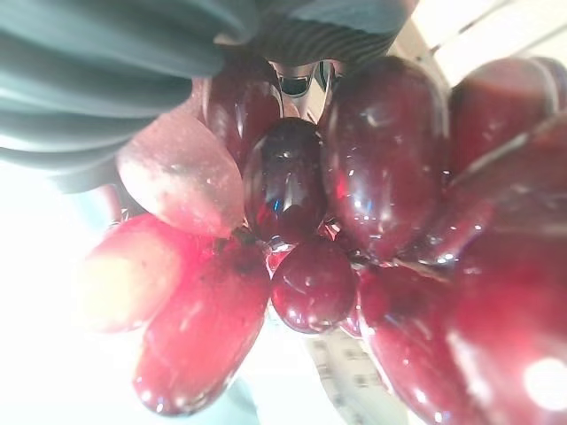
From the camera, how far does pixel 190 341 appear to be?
77mm

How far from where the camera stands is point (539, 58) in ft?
0.215

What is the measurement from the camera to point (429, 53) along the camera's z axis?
0.453 metres

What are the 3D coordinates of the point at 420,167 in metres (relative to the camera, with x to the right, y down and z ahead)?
(0.035, -0.013, 0.065)

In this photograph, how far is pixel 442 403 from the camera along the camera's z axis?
6.5 centimetres

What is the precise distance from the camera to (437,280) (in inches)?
2.66

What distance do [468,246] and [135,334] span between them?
0.286 feet

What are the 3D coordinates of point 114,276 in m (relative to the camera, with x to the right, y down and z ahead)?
(-0.042, 0.014, 0.078)

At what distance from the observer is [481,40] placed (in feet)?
1.344

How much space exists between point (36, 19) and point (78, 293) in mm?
62

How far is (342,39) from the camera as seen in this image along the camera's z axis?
0.075 metres

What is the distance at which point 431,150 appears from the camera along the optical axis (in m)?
0.065

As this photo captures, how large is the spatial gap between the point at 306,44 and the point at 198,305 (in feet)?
0.261

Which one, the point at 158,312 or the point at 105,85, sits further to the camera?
the point at 158,312

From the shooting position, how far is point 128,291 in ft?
0.258

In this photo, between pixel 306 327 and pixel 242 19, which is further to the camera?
pixel 306 327

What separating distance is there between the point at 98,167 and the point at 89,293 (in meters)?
0.040

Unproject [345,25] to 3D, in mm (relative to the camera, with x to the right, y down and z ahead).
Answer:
(19, -49, 69)

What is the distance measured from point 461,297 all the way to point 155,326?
0.077 metres

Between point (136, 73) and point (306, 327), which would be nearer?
point (136, 73)

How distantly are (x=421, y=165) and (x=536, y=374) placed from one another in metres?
0.044
